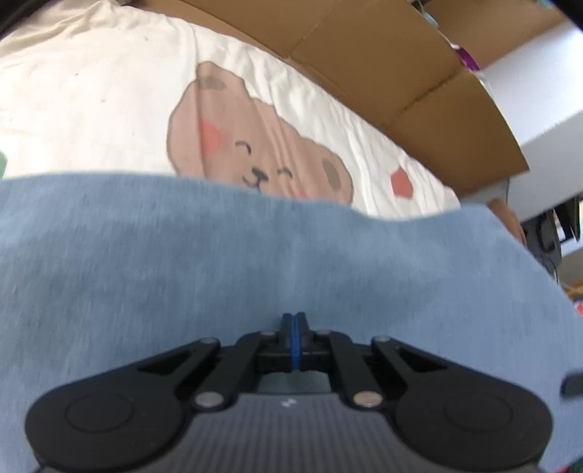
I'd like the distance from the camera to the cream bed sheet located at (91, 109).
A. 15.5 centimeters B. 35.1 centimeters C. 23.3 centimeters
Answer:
A.
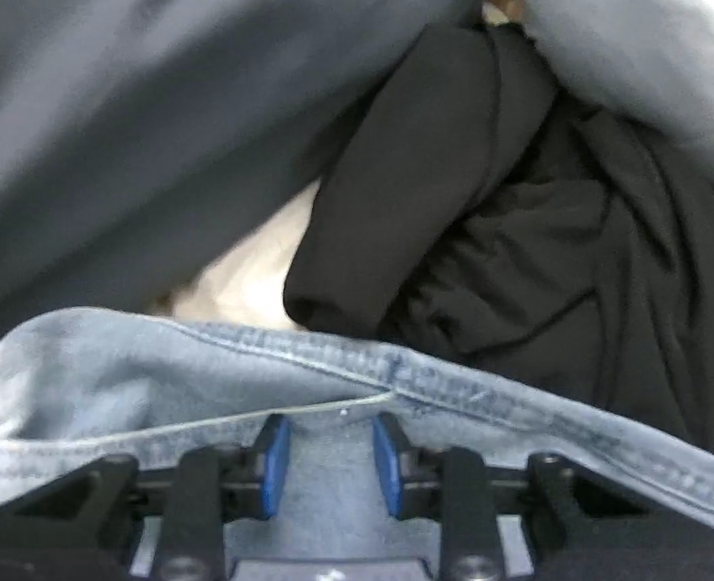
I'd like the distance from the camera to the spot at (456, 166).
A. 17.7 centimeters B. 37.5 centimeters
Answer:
A.
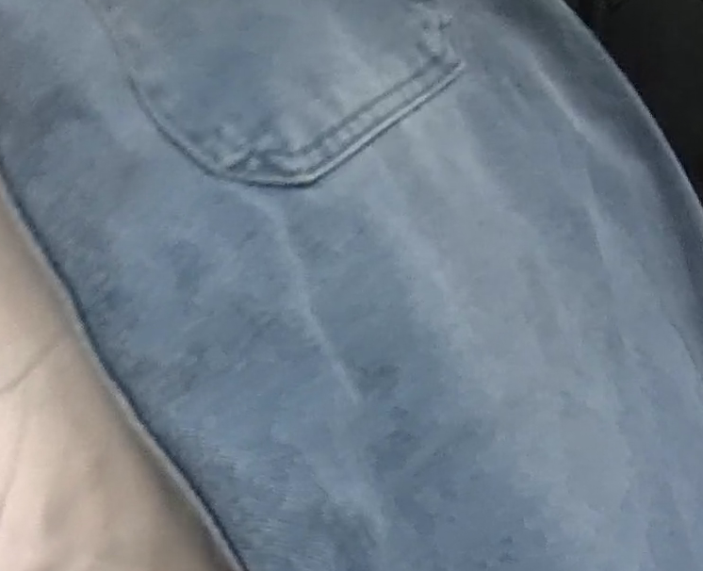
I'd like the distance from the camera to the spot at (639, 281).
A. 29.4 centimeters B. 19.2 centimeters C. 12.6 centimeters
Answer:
A.
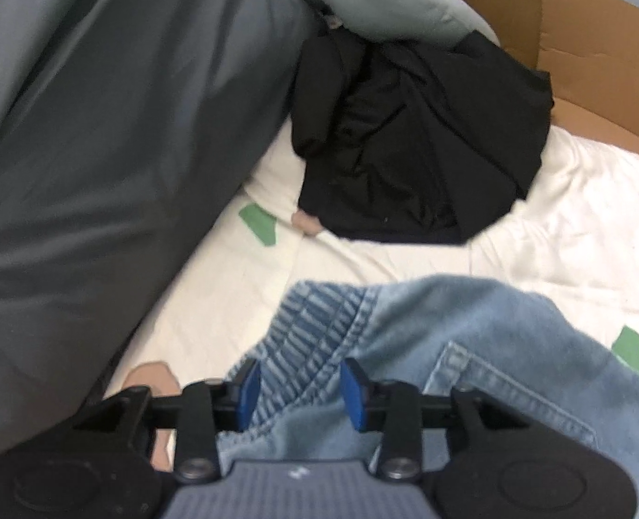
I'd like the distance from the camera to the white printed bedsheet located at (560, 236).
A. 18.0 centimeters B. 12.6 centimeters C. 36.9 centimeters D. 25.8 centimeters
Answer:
D.
